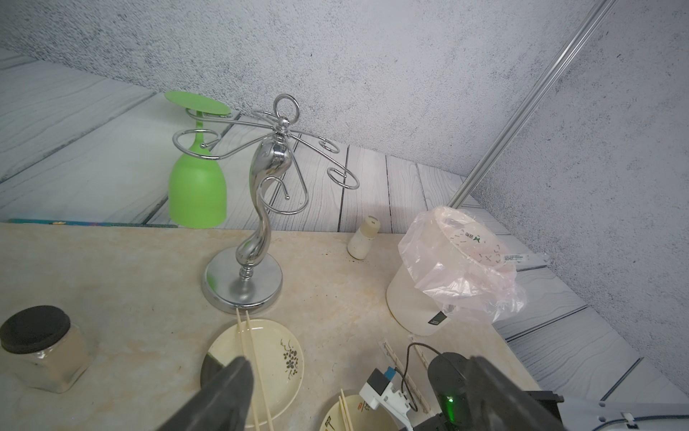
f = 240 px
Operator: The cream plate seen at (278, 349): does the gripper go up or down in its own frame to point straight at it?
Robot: down
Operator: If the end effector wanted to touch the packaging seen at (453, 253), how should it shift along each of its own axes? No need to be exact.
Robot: 7 inches to the right; 6 inches down; 12 inches forward
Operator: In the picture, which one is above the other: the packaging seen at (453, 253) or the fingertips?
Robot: the packaging seen at (453, 253)
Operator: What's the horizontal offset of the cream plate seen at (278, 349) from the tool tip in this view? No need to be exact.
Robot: 5 inches to the left
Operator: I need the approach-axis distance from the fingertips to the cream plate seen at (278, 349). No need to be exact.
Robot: 9 inches
